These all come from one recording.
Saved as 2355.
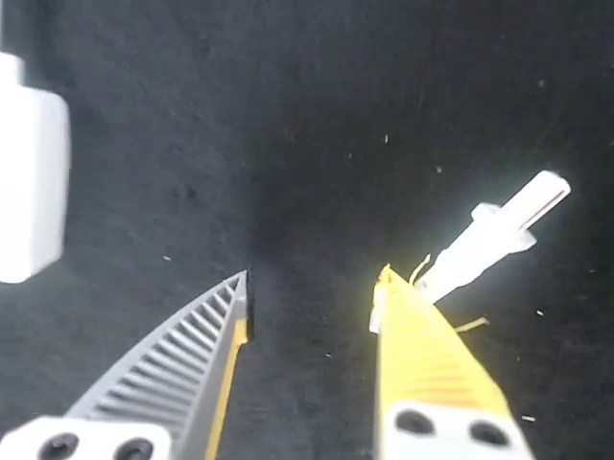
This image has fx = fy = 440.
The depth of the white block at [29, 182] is 11.4 cm.
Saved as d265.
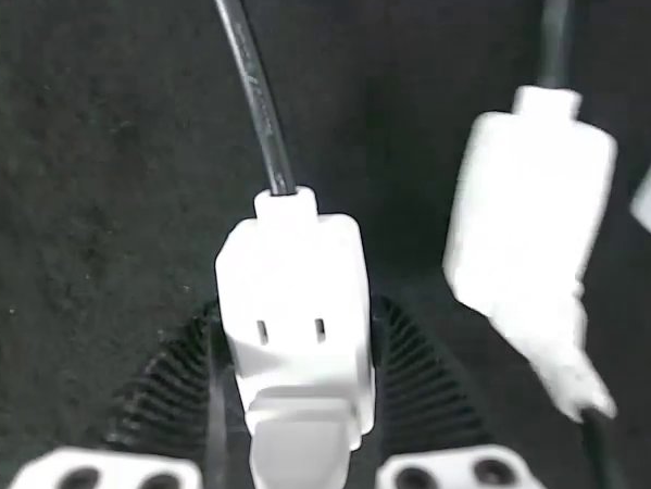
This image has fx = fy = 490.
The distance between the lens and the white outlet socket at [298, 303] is 10.6 cm.
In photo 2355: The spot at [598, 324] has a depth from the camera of 13.1 cm.
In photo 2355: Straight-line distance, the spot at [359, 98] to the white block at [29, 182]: 9.0 cm.
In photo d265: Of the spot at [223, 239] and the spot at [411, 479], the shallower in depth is the spot at [411, 479].
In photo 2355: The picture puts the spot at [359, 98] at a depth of 11.7 cm.
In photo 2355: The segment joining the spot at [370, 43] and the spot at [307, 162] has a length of 3.5 cm.
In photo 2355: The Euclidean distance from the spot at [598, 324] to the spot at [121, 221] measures 14.5 cm.
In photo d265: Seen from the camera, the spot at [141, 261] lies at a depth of 15.4 cm.
